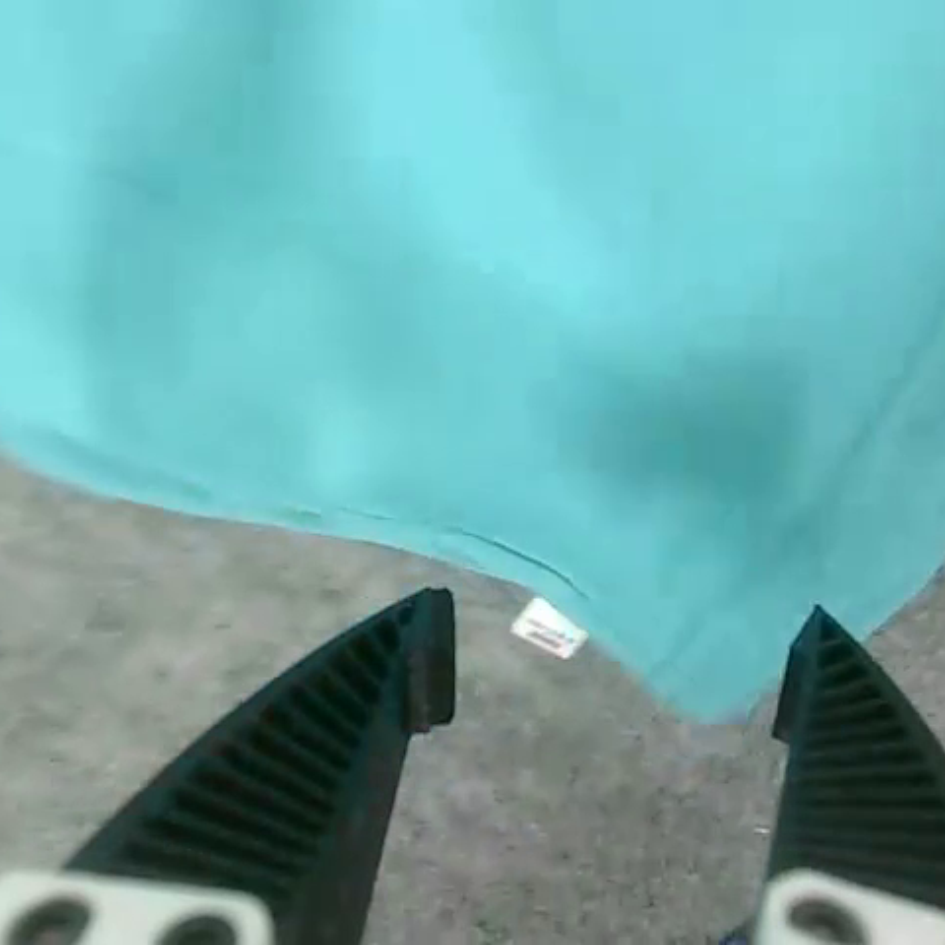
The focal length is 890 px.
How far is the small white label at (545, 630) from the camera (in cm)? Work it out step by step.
Actual size: about 1.5 cm
Edge pixels: (522, 612), (573, 652)
Apparent size = sqrt((573 - 522)^2 + (652 - 612)^2) = 65 px
Distance from the camera = focal length * actual size / apparent size = 890 * 1.5 / 65 = 20.5 cm
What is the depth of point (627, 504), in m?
0.18
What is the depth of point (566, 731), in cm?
20.8
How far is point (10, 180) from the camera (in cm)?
15.5
